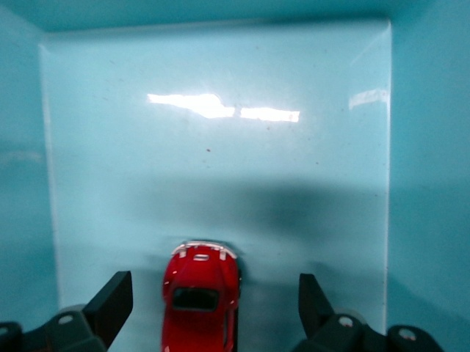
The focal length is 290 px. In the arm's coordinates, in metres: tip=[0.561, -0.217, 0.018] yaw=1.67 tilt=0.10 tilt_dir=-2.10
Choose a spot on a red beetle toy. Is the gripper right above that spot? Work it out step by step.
Red beetle toy: at (200, 296)
Where the gripper would land: (218, 280)
Offset right in the picture ≈ -0.007 m
Offset up in the picture ≈ -0.003 m
Picture right, in the arm's axes = (cos(yaw), sin(yaw)) = (cos(1.67), sin(1.67)) = (-0.099, 0.995)
Picture up, in the arm's axes = (-sin(yaw), cos(yaw)) = (-0.995, -0.099)
Move = offset right × picture right + offset up × picture up = -0.007 × (-0.099, 0.995) + (-0.003) × (-0.995, -0.099) = (0.004, -0.007) m
New position = tip + move = (0.561, -0.217) + (0.004, -0.007) = (0.565, -0.224) m
Length of the move = √(0.004² + (-0.007)²) = 0.008 m
Lined up (within 0.02 m)? 0.008 < 0.02, so yes
